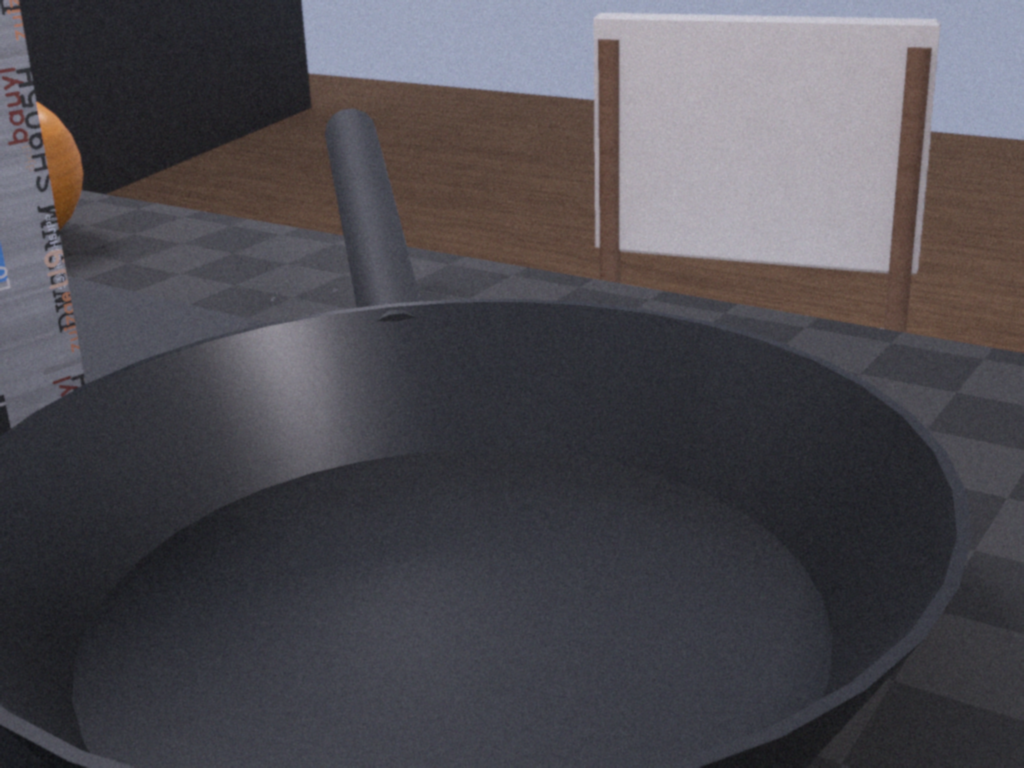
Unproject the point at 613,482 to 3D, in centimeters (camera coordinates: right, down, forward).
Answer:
(3.0, 2.9, 39.6)

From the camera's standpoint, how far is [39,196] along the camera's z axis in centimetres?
42.1

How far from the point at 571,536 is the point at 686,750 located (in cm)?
9.4

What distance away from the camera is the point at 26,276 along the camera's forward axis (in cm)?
42.4

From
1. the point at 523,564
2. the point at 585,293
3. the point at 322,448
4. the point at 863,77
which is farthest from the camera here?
the point at 863,77

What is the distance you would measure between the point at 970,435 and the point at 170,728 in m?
0.268

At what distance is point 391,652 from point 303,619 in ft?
0.092

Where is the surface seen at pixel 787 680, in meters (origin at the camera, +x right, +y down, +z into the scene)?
(0.063, 0.068, 0.304)

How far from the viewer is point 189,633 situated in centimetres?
33.0

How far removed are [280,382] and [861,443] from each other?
6.91 inches

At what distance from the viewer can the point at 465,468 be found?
408 mm

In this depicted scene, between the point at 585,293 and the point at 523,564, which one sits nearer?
the point at 523,564

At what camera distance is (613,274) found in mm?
1792

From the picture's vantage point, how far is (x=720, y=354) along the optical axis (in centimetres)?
39.5

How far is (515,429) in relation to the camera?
419 millimetres

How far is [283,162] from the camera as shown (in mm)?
4582

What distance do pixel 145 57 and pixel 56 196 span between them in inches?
157.77

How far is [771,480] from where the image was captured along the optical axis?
0.371 meters

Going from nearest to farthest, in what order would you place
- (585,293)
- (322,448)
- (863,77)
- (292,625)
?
1. (292,625)
2. (322,448)
3. (585,293)
4. (863,77)

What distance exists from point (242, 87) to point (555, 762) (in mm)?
4909

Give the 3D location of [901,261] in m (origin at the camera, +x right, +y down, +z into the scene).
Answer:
(0.483, -0.152, 1.643)

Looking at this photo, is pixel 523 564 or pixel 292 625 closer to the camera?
pixel 292 625
